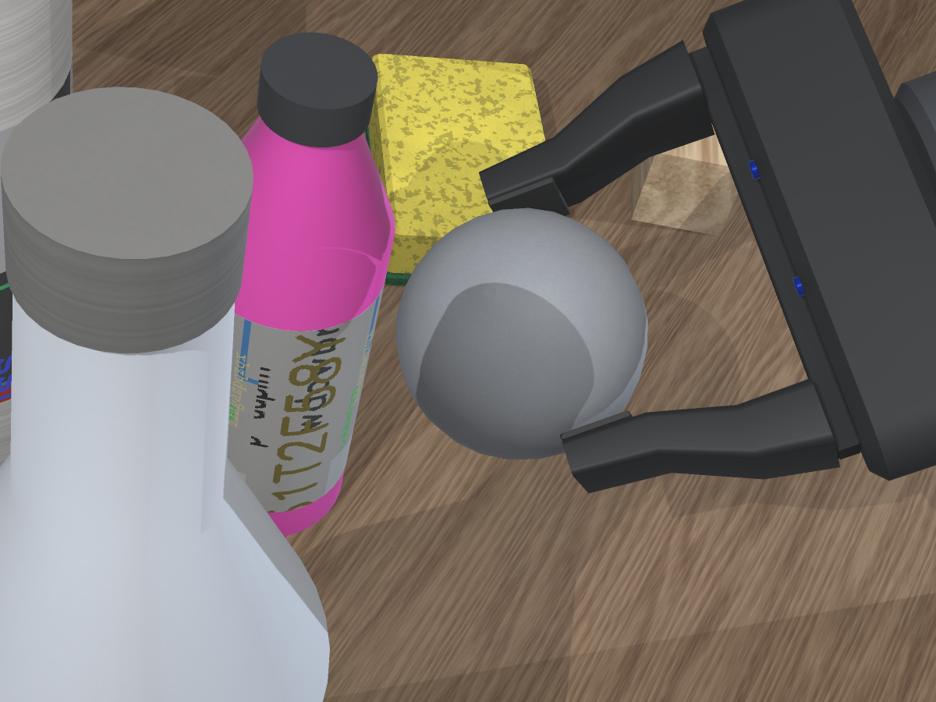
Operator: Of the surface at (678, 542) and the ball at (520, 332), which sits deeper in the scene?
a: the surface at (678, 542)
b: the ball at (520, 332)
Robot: a
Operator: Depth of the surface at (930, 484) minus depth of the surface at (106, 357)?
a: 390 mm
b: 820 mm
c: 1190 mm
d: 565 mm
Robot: a
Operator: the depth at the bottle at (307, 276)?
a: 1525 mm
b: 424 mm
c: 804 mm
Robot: b
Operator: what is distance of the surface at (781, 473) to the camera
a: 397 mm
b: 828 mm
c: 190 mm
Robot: a
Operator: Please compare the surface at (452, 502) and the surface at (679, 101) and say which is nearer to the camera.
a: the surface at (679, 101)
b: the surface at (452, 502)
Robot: a
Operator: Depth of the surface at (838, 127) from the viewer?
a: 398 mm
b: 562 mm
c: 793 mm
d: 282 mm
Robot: a
